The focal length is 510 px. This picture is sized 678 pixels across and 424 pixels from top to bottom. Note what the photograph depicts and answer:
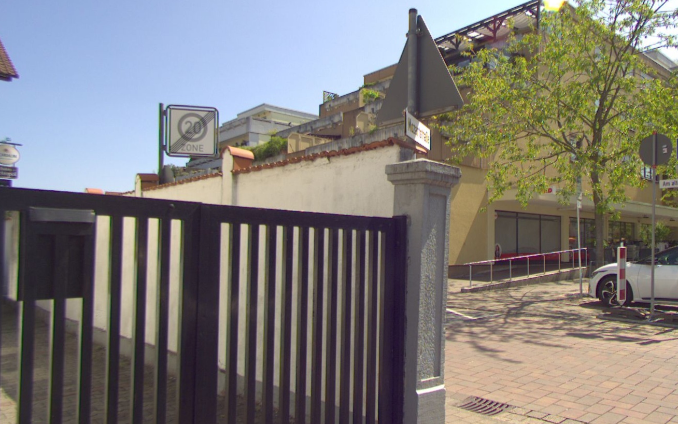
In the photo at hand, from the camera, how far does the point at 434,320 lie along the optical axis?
9701mm

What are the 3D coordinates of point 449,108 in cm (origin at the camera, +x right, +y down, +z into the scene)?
(75, -68, 348)

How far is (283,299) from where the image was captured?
14.1 ft

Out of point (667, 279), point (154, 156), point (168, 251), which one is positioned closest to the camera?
point (168, 251)

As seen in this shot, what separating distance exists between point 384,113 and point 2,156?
19232 mm

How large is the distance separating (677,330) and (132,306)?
868 cm

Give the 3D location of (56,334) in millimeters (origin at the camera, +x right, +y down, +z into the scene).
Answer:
(-4646, 1961, 8827)

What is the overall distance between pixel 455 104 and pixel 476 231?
17.2 m

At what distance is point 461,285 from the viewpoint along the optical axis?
646 inches

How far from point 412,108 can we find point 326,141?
1975 centimetres

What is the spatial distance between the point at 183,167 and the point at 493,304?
4914 centimetres

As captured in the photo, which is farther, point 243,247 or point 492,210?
point 492,210

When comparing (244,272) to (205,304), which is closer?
(244,272)

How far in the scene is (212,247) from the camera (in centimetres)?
237

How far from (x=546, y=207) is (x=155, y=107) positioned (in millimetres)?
20244

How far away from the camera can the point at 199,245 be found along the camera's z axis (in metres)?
2.33

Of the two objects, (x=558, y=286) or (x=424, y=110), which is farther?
(x=558, y=286)

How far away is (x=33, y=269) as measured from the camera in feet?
6.35

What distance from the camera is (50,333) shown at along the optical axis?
895 centimetres

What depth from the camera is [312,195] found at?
4104 millimetres

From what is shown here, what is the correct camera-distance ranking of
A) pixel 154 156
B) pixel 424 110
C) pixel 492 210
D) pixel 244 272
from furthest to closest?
pixel 492 210, pixel 154 156, pixel 424 110, pixel 244 272

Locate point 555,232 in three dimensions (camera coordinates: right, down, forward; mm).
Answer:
(10389, 936, 23938)

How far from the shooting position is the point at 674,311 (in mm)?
10722
